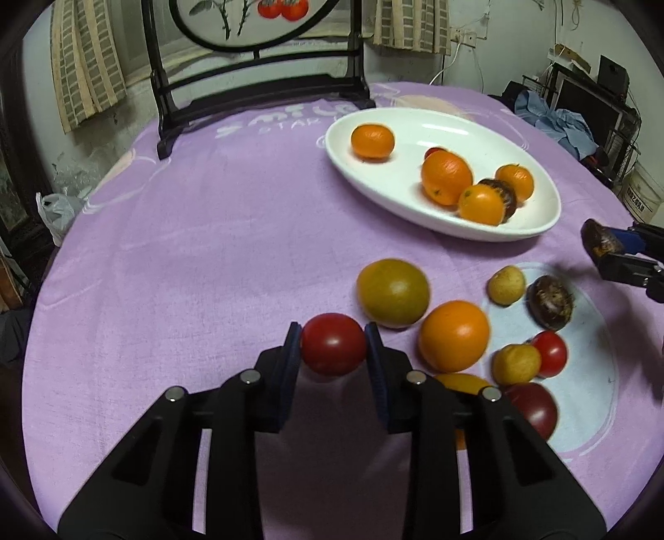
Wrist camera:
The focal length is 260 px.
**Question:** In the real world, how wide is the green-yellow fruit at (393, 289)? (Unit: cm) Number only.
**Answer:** 3.8

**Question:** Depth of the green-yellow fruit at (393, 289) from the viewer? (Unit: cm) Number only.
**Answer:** 12.0

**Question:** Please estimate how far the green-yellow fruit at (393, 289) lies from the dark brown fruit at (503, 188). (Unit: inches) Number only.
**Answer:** 6.0

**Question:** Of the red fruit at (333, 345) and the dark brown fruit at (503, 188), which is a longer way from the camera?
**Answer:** dark brown fruit

